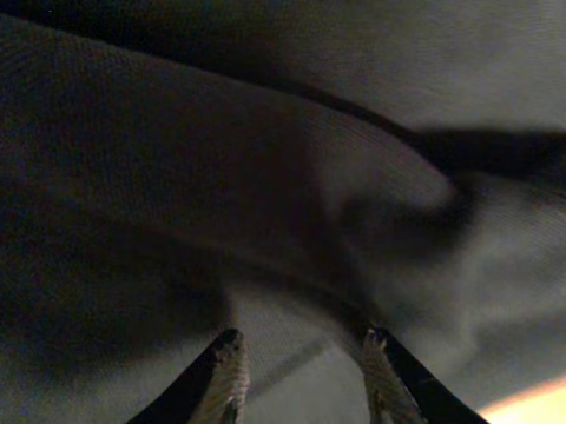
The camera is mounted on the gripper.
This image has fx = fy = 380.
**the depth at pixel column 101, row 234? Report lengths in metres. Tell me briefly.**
About 0.096 m from the camera.

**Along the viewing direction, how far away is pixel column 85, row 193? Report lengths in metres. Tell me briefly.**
Depth: 0.091 m.

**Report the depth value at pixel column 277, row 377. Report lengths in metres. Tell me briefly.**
Roughly 0.116 m.

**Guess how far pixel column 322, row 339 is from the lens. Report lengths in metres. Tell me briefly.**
Looks like 0.115 m.

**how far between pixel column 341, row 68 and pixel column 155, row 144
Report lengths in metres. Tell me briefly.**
About 0.049 m.

